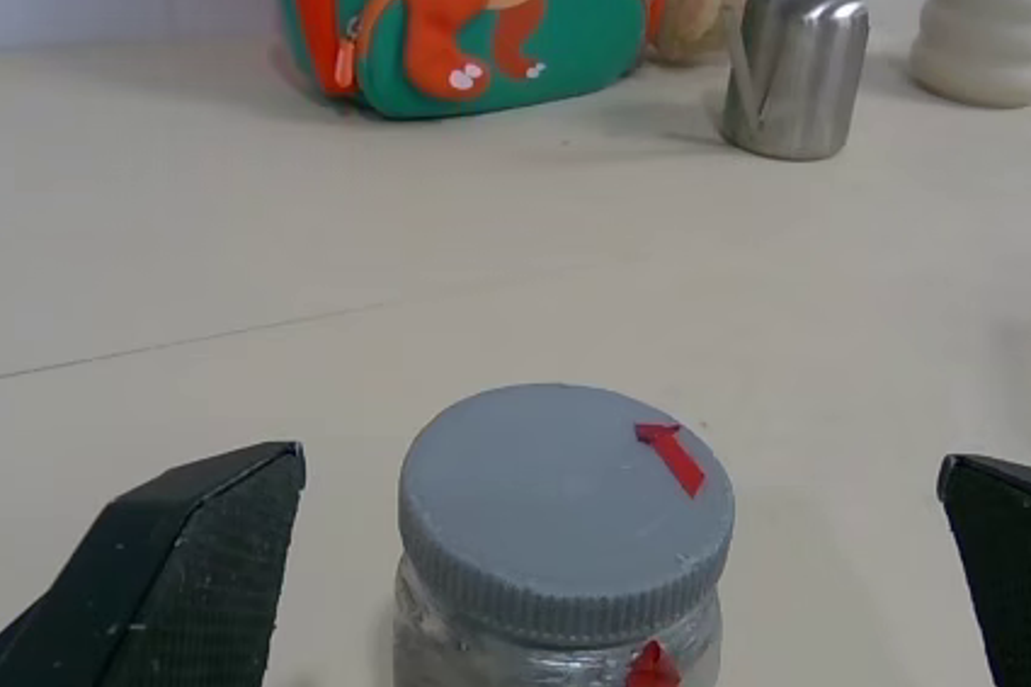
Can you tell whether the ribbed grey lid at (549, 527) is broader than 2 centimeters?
yes

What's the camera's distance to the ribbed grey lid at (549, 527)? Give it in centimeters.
12.0

